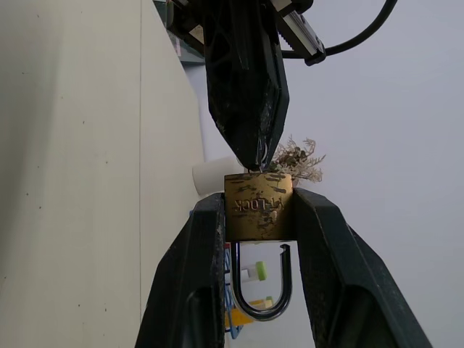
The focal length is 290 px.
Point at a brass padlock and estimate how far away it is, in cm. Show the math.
Position in the image: (258, 197)
Endpoints: (258, 172), (260, 240)
Span in pixels = √((260 - 258)² + (240 - 172)²) = 68 px
True span ≈ 2.2 cm
Distance from the camera = focal length · true span / span in pixels = 290 · 2.2 / 68 = 9.4 cm
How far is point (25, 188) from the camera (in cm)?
18.8
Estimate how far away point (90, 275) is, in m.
0.227
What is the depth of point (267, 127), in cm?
10.4
